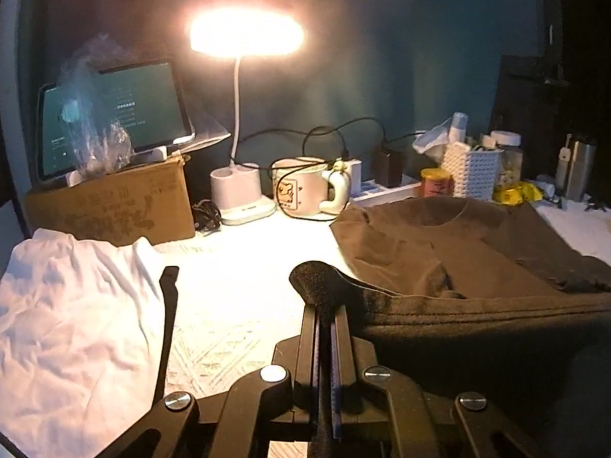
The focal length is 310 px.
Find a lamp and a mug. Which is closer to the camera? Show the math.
Lamp: at (228, 32), depth ~ 29.6 cm
Mug: at (301, 180), depth ~ 49.0 cm
Depths: 29.6 < 49.0
Answer: lamp
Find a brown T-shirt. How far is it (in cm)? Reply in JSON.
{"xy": [447, 247], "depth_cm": 41.7}
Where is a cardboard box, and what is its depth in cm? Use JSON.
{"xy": [121, 207], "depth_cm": 35.9}
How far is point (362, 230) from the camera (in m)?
0.399
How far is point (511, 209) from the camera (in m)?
0.477
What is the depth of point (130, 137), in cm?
34.6
